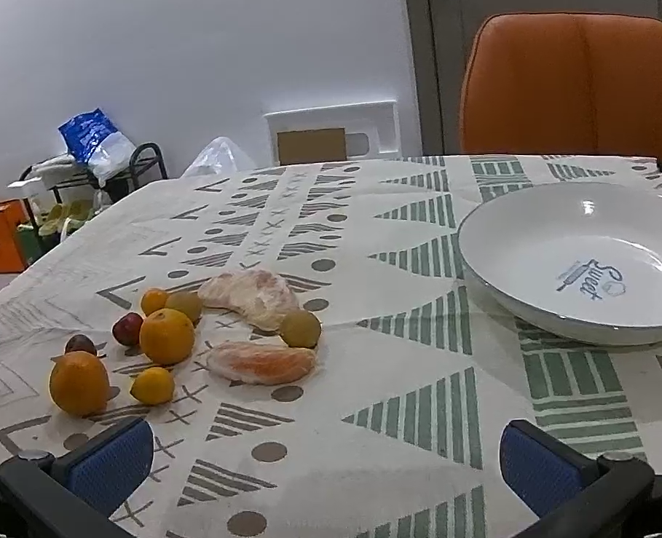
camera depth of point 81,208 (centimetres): 210.9
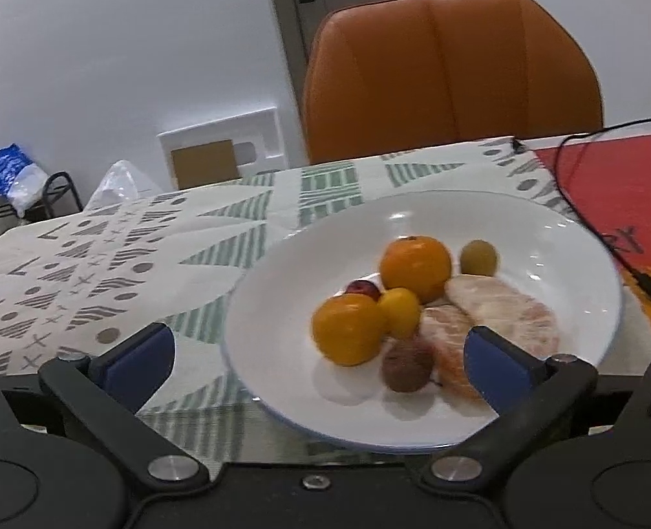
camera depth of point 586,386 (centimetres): 7.7
